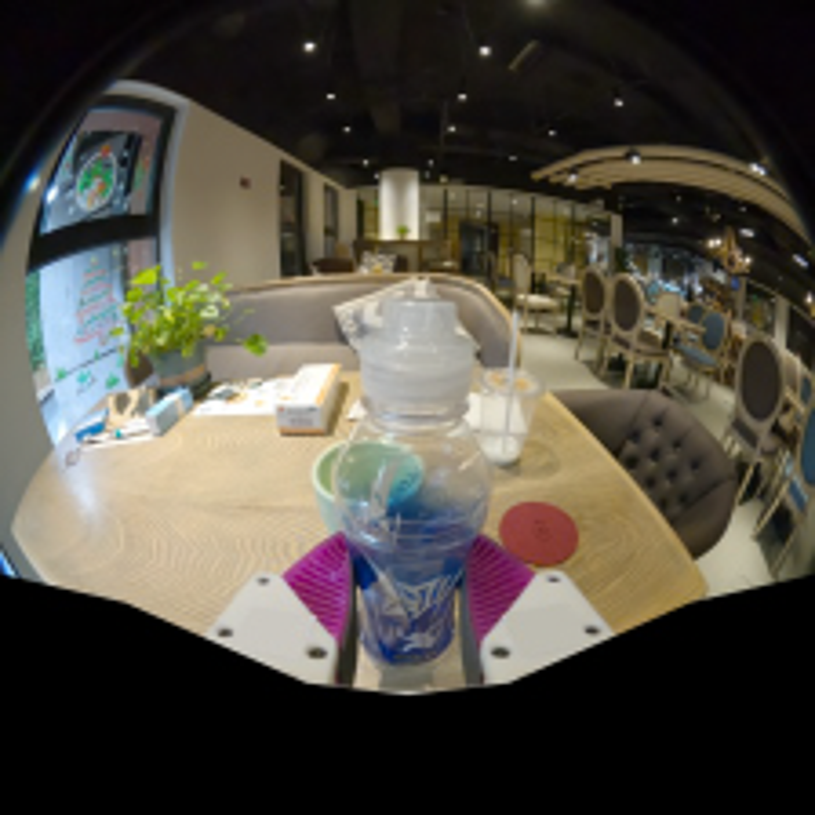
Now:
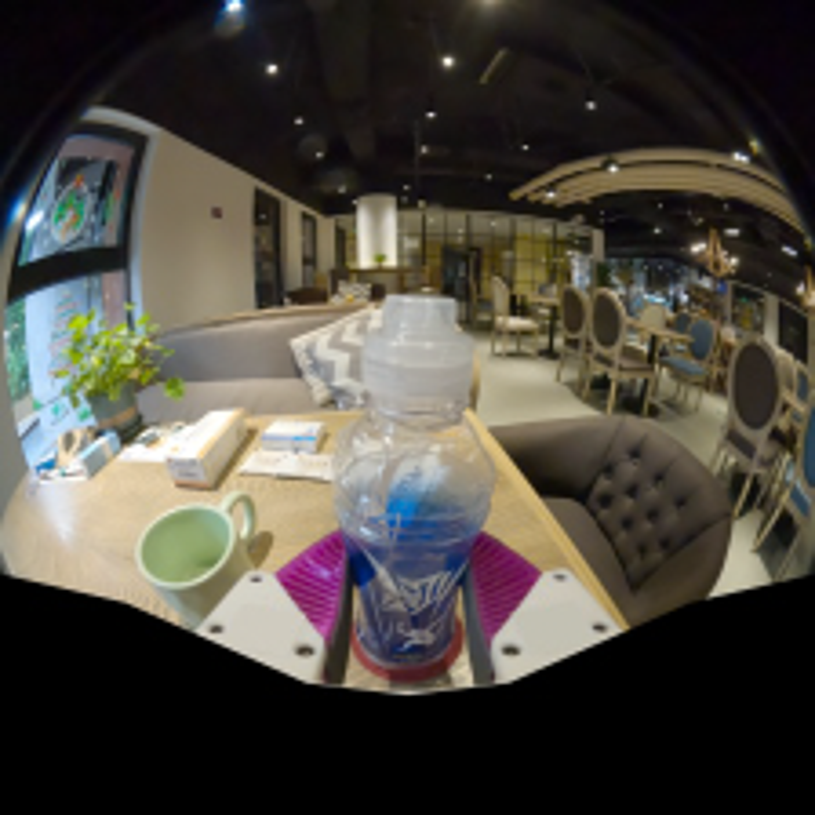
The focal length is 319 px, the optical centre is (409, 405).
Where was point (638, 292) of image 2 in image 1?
[653, 278]
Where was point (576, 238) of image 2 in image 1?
[594, 220]
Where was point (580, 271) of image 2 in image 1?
[597, 253]
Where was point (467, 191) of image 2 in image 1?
[489, 169]
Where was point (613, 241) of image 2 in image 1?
[630, 227]
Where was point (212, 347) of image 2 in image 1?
[253, 312]
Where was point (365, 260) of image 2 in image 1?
[387, 232]
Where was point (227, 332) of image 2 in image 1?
[269, 298]
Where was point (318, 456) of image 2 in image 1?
hidden
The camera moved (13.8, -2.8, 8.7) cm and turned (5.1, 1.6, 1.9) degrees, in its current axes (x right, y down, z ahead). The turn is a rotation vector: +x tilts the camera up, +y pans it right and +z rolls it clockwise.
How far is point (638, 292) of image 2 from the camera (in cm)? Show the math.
In image 1: (653, 278)
Lens distortion: too large to triangulate
Estimated depth ~ 465.2 cm
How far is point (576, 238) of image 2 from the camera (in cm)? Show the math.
In image 1: (594, 220)
Lens distortion: too large to triangulate
Estimated depth ~ 545.8 cm
